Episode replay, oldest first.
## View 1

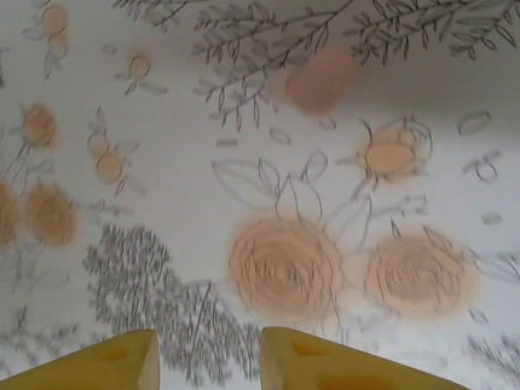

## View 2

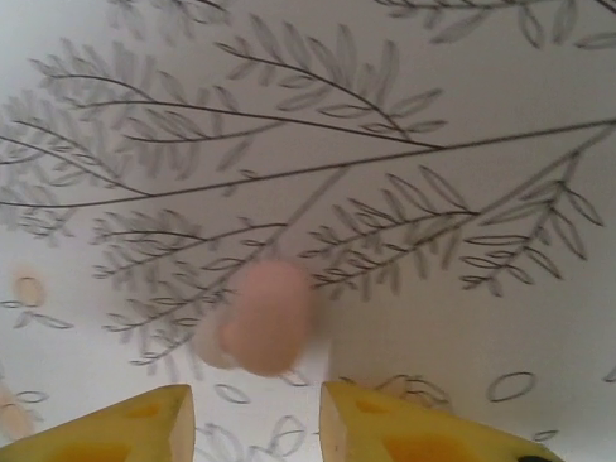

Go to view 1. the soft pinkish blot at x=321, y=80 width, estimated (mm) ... 15
